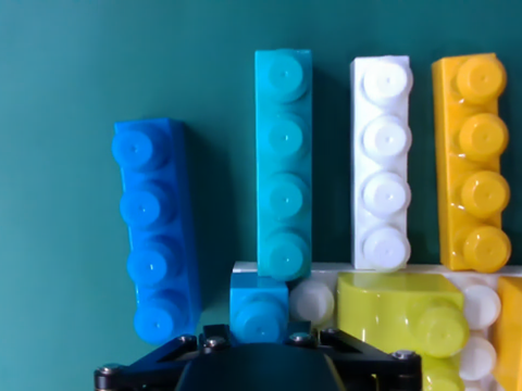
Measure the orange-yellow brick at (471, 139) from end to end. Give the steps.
Actual size ≈ 12.1 cm
Edge pixels: (468, 56), (476, 270)
Size in pixels = √((476 - 468)² + (270 - 56)²) = 214 px
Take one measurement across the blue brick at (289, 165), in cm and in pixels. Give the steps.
Actual size ≈ 3.0 cm
Edge pixels: (257, 165), (311, 165)
Size in pixels = 311 - 257 = 54 px
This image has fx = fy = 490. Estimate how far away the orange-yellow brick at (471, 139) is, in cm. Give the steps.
Distance = focal length · actual size / size in pixels = 490 · 12.1 / 214 = 27.7 cm
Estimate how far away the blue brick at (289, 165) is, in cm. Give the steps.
Distance = focal length · actual size / size in pixels = 490 · 3.0 / 54 = 27.2 cm
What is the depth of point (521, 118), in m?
0.308
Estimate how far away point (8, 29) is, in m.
0.308
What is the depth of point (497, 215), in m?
0.291
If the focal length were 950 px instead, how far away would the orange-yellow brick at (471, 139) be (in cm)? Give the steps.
Distance = focal length · actual size / size in pixels = 950 · 12.1 / 214 = 53.7 cm
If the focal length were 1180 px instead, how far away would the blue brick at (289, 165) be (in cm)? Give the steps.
Distance = focal length · actual size / size in pixels = 1180 · 3.0 / 54 = 65.6 cm
